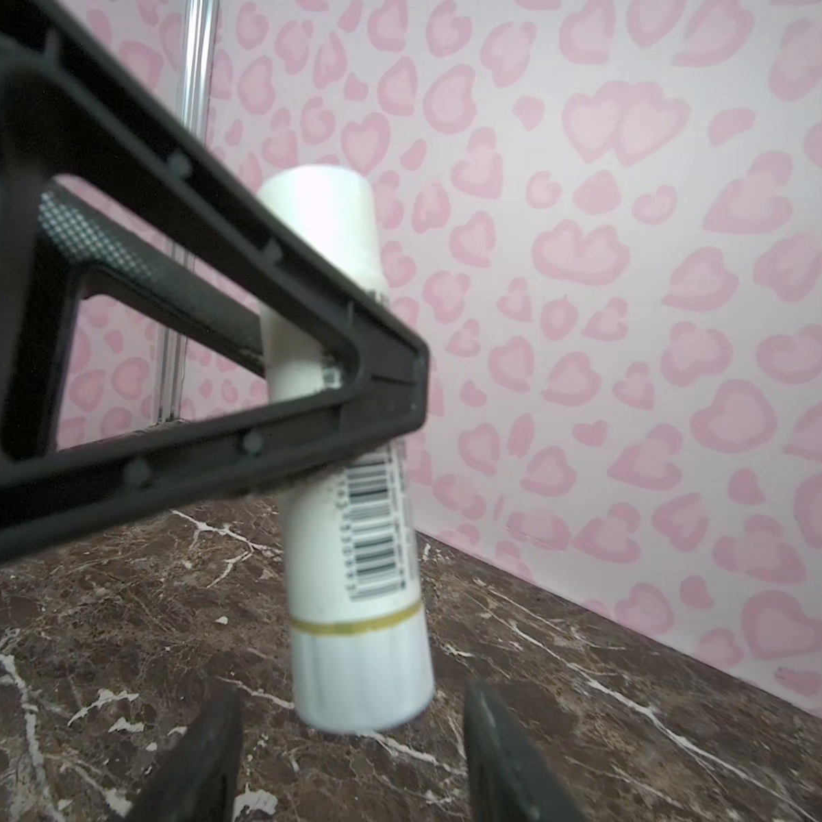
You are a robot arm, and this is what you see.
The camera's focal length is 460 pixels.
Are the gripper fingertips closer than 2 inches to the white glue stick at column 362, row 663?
yes

